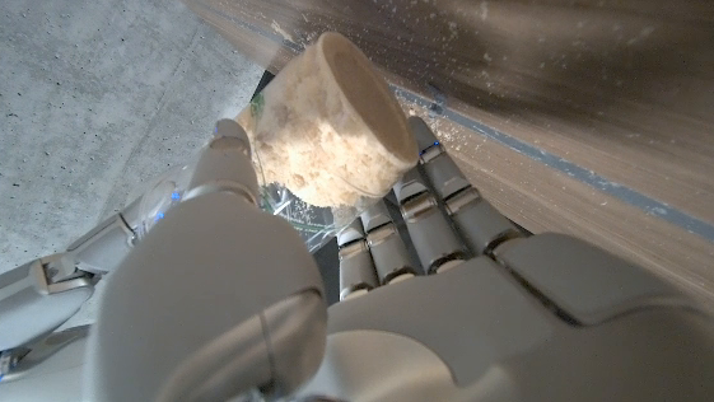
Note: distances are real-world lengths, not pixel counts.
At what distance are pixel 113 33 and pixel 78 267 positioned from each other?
769 mm

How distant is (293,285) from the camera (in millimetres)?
52

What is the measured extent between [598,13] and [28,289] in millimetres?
253

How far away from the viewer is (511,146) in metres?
0.194

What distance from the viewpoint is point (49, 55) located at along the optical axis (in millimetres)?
606

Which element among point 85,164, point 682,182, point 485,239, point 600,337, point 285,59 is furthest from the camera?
point 85,164

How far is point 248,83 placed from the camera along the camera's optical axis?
2.939 ft

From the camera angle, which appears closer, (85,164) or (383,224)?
(383,224)

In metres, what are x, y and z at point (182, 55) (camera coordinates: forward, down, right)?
(0.760, -0.361, -0.471)

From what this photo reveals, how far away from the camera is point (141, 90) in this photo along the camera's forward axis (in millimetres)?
738

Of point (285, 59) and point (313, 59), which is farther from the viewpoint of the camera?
point (285, 59)

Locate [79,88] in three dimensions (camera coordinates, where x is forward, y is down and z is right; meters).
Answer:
(0.659, -0.244, -0.657)

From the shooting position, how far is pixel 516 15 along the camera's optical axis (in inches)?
3.88

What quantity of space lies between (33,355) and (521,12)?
0.894ft

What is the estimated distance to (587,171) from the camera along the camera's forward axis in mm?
157

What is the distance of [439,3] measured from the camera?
117 millimetres

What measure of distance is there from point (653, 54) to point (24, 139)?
102.0cm

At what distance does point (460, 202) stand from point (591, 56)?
5.9 cm

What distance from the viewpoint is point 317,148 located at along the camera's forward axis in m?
0.105

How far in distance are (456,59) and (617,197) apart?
117 mm

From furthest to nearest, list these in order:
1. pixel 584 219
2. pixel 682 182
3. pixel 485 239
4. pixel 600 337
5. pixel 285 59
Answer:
pixel 285 59, pixel 584 219, pixel 682 182, pixel 485 239, pixel 600 337

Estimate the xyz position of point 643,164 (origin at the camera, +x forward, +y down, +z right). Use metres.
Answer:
(0.123, -0.014, 0.122)

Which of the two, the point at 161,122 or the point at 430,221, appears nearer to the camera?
the point at 430,221
